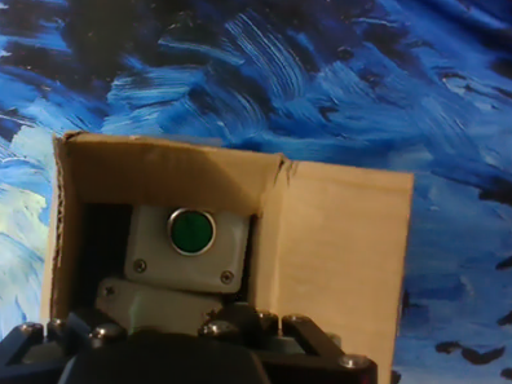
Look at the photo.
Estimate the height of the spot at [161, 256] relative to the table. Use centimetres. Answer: It's 7.6 cm up.
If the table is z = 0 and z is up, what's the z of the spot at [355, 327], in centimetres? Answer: It's 14.6 cm up.
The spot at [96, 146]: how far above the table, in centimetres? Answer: It's 11.6 cm up.
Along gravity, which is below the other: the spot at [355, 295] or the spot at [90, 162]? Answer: The spot at [90, 162] is lower.
